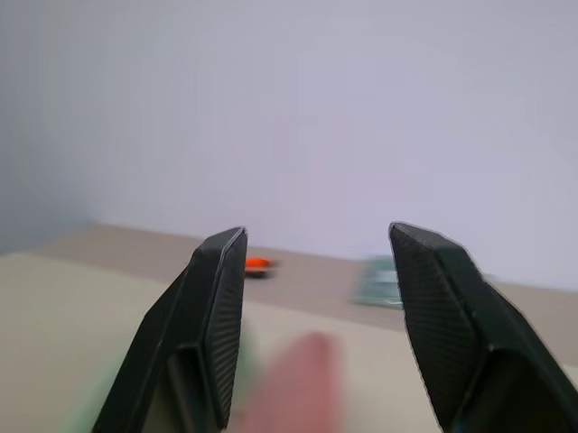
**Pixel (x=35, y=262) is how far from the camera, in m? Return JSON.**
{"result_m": 0.789}

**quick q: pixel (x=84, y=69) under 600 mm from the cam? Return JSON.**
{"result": false}

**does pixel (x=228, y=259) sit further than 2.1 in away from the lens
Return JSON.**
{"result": true}

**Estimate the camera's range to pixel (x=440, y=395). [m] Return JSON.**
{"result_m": 0.071}

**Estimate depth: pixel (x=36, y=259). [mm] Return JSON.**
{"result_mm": 802}

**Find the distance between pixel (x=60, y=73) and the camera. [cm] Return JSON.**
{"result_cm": 82.8}

